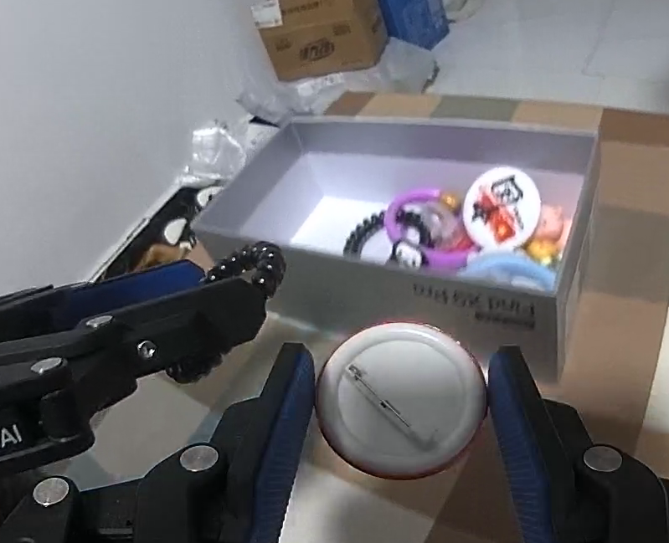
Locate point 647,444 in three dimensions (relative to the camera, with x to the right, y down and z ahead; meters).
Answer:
(0.117, 0.070, 0.164)

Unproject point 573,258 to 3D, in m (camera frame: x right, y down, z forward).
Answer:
(0.088, -0.004, 0.177)

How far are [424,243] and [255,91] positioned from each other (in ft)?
3.460

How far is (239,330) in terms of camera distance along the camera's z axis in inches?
5.79

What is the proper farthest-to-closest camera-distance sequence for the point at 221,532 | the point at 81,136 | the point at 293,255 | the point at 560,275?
the point at 81,136, the point at 293,255, the point at 560,275, the point at 221,532

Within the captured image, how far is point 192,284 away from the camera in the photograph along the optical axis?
0.617 ft

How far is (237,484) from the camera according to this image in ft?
0.249

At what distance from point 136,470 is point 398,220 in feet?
0.630

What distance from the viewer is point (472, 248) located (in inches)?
10.07

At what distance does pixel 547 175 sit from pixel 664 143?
11.0 centimetres

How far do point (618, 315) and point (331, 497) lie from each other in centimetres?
14.8

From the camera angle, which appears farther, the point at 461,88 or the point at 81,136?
the point at 461,88

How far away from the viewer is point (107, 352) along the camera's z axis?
0.110 metres

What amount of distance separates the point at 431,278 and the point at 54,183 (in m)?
0.962

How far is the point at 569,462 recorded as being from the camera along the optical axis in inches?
2.85

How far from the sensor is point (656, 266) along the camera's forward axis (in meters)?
0.215

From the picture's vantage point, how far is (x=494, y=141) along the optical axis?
0.778 ft

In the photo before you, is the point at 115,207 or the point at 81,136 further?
the point at 115,207

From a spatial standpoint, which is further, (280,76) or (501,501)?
(280,76)

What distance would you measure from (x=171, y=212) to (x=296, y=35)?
498 mm

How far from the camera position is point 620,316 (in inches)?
8.13

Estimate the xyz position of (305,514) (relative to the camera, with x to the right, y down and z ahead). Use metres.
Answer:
(-0.015, 0.101, 0.199)

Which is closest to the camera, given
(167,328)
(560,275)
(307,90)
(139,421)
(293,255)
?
(167,328)
